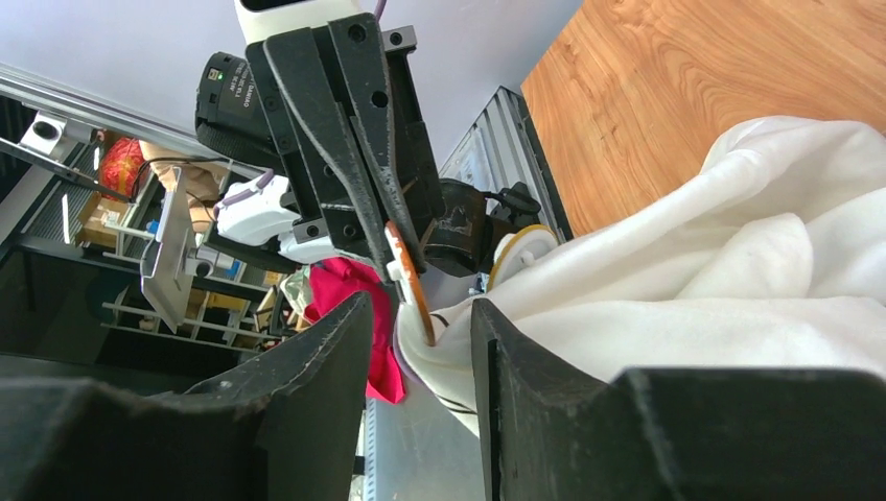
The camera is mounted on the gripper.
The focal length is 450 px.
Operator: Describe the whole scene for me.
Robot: A black gripper in the foreground reaches toward white fabric, while another black gripper holds a thin orange-edged piece against the cloth. Part of the fabric rests on a wood-grain surface. Behind them are a light grey wall or panel, a bright pink cloth and cluttered shelving.
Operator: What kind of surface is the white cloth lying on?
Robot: A wood-grain tabletop
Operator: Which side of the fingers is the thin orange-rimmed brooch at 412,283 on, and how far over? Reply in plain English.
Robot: Compared with the fingertips, the thin orange-rimmed brooch at 412,283 sits off to the side by 0.2 centimeters to the left.
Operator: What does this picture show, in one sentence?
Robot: Two black robot-style grippers are working around a piece of white fabric, with one of them holding a thin orange-edged item at the cloth.
